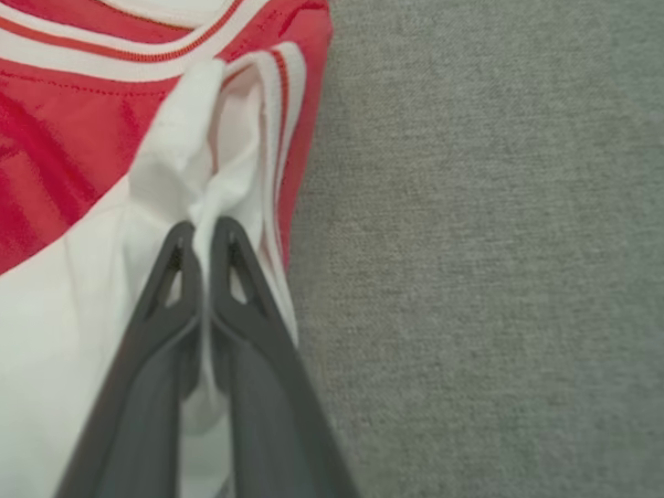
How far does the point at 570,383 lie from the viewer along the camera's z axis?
132 mm

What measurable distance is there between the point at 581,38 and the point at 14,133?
16.4 cm

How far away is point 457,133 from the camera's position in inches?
6.09

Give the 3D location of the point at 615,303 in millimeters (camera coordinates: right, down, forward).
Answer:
(60, 11, 139)

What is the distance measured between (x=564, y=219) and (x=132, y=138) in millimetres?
110

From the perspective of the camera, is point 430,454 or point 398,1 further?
point 398,1

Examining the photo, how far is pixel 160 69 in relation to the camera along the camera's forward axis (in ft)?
0.493

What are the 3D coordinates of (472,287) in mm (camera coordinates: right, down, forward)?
(31, 8, 139)

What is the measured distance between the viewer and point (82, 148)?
0.453 ft

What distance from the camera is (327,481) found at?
60mm

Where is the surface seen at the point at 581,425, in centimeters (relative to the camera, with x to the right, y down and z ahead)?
(4.9, 3.5, 13.0)

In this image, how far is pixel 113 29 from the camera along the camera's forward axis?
163 millimetres

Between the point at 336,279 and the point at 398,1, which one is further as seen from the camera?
the point at 398,1

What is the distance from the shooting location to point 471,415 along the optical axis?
12.9cm

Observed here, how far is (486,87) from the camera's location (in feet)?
0.529

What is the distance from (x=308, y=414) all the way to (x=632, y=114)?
13.4cm

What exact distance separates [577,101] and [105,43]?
0.135 meters

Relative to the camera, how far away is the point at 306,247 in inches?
5.51

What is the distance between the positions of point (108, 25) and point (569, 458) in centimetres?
16.9

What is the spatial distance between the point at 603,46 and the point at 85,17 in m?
0.157
